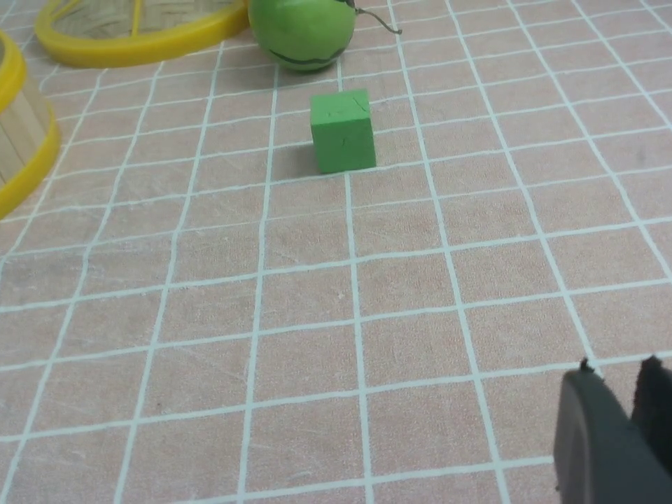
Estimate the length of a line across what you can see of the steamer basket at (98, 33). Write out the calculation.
True size ≈ 17.6 cm
Edge pixels: (36, 33), (236, 33)
Apparent size = 236 - 36 = 200 px
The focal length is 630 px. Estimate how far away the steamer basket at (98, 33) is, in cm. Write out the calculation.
Distance = focal length × true size / apparent size = 630 × 17.6 / 200 = 55.4 cm
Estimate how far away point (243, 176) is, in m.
0.394
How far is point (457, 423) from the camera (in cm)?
25.4
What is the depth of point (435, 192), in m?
0.360
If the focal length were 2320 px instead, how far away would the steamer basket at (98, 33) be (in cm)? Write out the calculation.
Distance = focal length × true size / apparent size = 2320 × 17.6 / 200 = 204.2 cm
